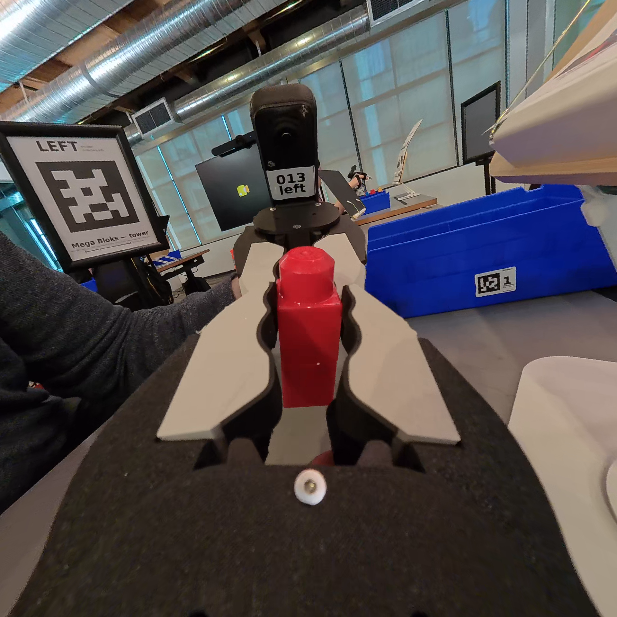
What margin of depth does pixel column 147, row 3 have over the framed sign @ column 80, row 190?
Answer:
My estimate is 86.9 inches.
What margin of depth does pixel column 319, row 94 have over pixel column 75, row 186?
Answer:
My estimate is 138.8 inches.
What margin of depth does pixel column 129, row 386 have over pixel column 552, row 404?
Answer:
My estimate is 7.3 inches.
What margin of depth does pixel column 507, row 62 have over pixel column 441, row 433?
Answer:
My estimate is 140.1 inches.
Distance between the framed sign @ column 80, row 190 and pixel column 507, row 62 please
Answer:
216.1 inches
